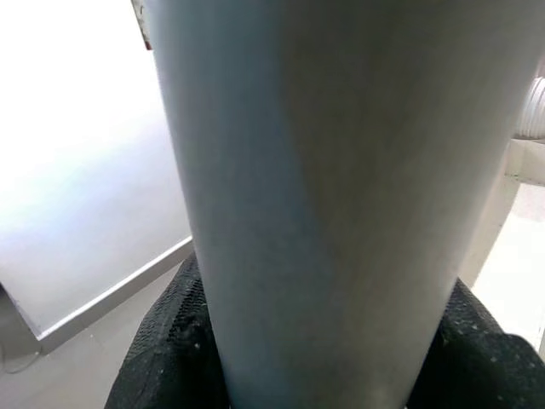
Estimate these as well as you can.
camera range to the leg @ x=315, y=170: 1.6 in.
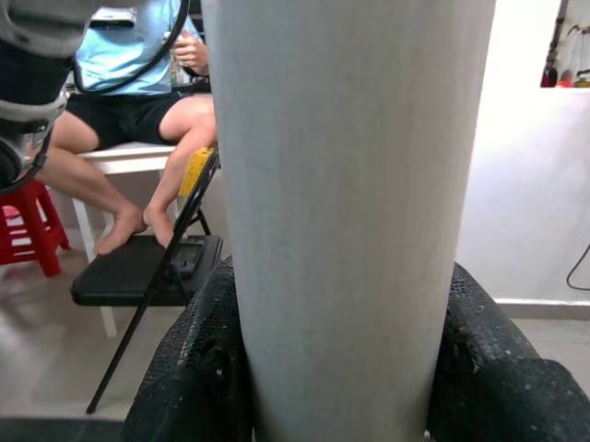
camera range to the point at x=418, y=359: 2.3 in.
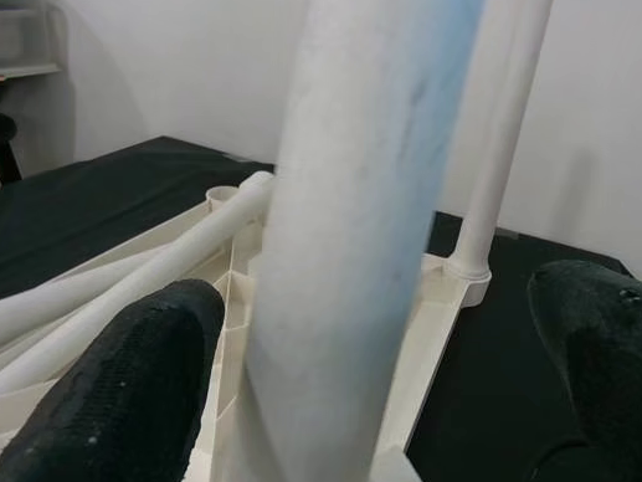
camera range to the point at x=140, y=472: 2.5 in.
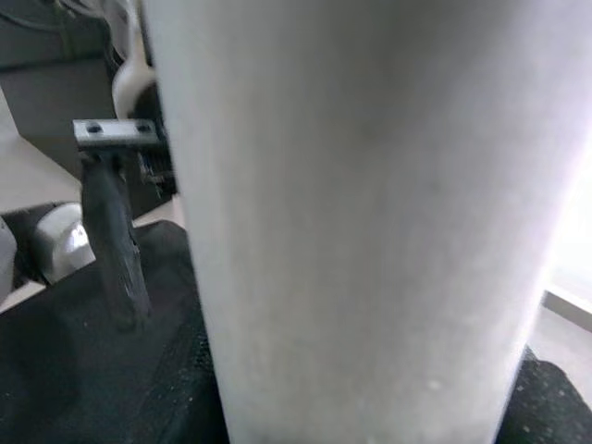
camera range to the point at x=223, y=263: 2.2 in.
